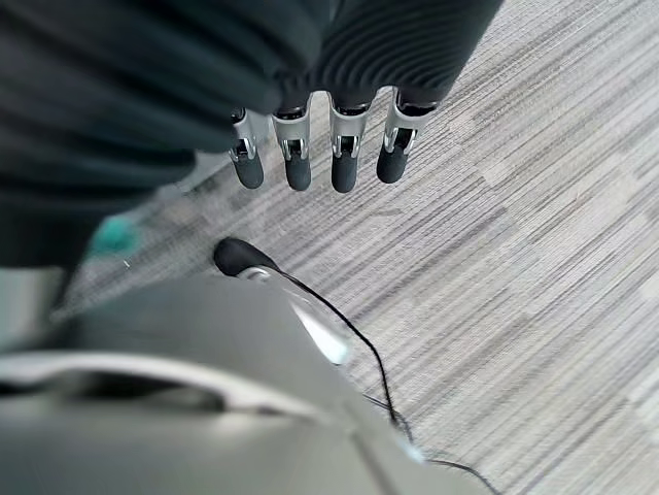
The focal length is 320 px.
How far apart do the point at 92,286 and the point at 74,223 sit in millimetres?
471

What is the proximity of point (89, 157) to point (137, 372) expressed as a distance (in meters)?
0.091

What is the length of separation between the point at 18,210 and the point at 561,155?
72.5 centimetres

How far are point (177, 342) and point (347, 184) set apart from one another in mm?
113

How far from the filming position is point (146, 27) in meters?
0.063

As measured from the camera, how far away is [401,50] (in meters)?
0.076

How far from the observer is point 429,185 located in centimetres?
54.8

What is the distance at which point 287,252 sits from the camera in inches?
20.33

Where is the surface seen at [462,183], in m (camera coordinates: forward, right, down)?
(0.554, 0.253, -0.135)

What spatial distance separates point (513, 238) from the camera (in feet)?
1.845

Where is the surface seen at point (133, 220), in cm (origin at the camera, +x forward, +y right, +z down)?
(49.3, -27.5, -6.4)

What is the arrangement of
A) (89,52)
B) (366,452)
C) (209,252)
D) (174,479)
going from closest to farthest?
(89,52)
(174,479)
(366,452)
(209,252)

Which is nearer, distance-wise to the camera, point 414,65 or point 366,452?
point 414,65

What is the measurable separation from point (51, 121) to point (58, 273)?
0.060m

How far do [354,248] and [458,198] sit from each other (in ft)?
0.654

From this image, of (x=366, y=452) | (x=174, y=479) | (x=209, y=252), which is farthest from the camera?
(x=209, y=252)

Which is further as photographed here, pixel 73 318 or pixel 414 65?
pixel 73 318

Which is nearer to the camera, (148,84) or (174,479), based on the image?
(148,84)

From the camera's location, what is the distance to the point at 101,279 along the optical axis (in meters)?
0.485

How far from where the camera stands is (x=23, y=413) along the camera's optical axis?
98 millimetres

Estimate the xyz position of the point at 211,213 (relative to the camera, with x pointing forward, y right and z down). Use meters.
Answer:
(0.505, -0.160, -0.076)

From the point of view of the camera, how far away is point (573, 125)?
57.0 centimetres

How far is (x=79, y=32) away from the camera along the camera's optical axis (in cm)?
6.1
